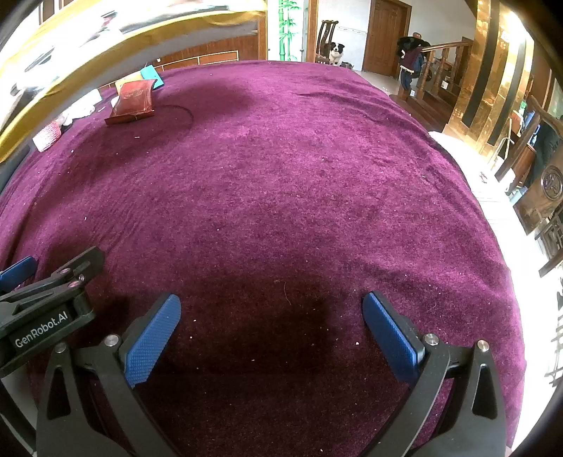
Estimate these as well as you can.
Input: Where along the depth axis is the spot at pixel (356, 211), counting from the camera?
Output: 14.9 centimeters.
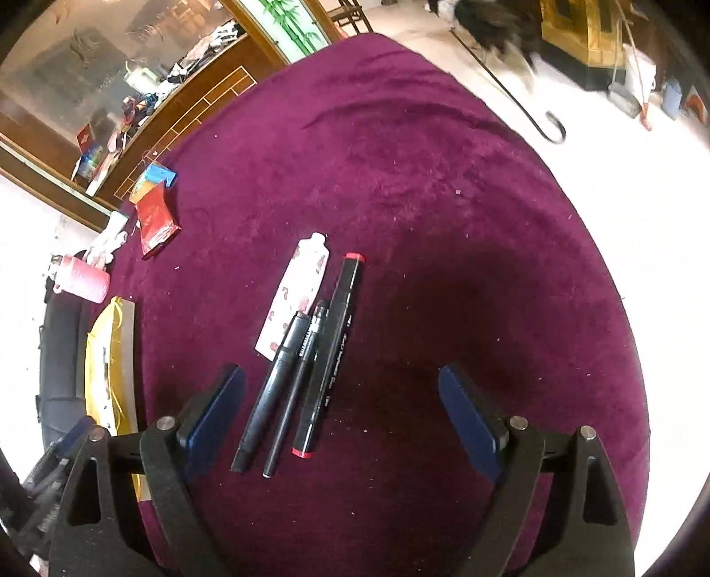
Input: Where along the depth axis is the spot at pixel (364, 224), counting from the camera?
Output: 21.9 centimeters.
